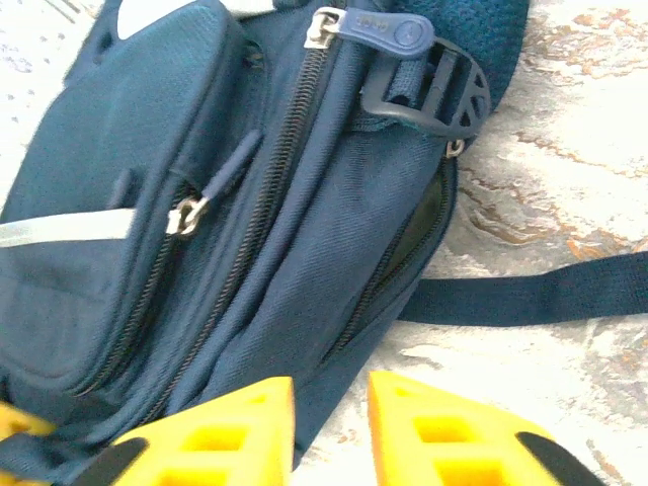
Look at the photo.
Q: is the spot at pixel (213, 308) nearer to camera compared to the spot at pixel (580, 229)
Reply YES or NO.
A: YES.
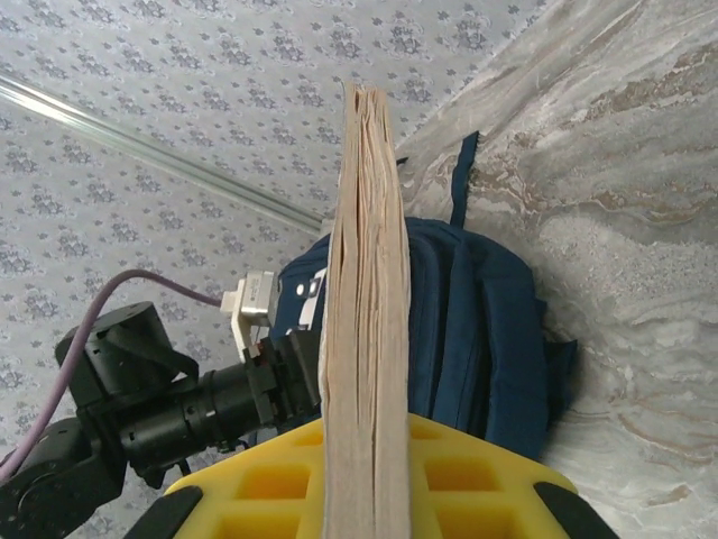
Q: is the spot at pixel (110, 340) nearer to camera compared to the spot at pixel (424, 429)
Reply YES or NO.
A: NO.
